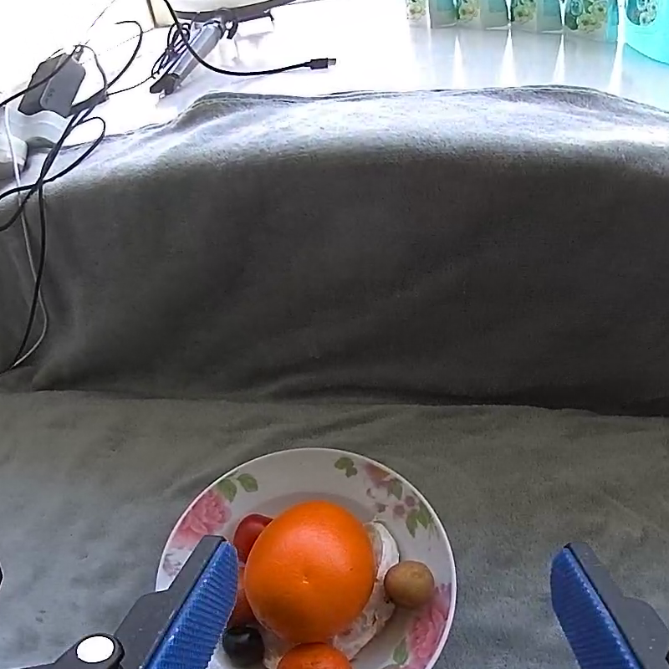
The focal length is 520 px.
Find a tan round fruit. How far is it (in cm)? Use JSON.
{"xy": [408, 584], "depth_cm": 25.5}
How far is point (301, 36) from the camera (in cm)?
49.1
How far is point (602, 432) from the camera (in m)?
0.35
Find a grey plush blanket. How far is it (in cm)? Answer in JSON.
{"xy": [570, 248], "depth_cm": 27.0}
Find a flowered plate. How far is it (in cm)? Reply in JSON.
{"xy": [398, 660], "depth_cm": 25.3}
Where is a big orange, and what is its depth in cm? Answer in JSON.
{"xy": [310, 577], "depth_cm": 22.5}
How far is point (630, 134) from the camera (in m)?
0.23
